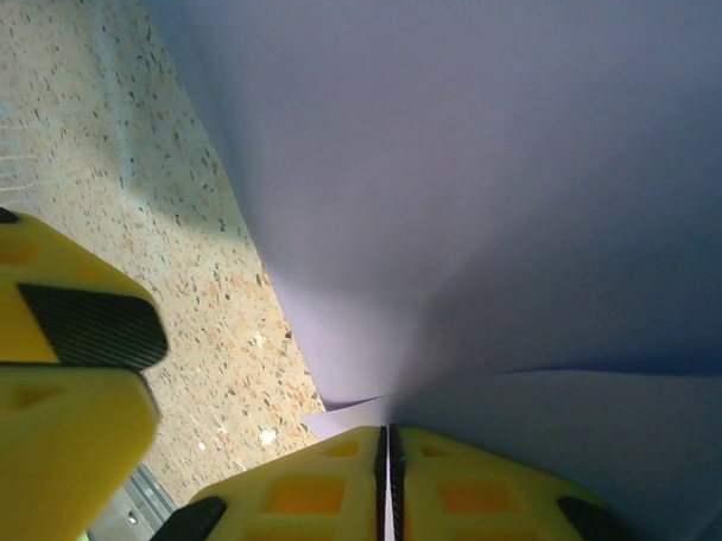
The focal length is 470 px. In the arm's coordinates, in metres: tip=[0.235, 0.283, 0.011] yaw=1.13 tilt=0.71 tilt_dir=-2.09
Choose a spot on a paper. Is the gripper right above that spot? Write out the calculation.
Paper: pixel (498, 164)
Spot straight below the gripper: (403, 436)
Gap right in the image ~ 0.016 m
Gap up in the image ~ 0.057 m
Image right, in the arm's axes = (cos(yaw), sin(yaw)) = (cos(1.13), sin(1.13)) = (0.427, 0.904)
Image up, in the arm's axes = (-sin(yaw), cos(yaw)) = (-0.904, 0.427)
Move = gap right * image right + gap up * image up = 0.016 * (0.427, 0.904) + 0.057 * (-0.904, 0.427) = (-0.045, 0.039) m
Goal = tip + move = (0.235, 0.283) + (-0.045, 0.039) = (0.190, 0.322) m
Length of the move = sqrt((-0.045)**2 + 0.039**2) = 0.060 m
Lined up (within 0.02 m)? 0.060 >= 0.02, so no
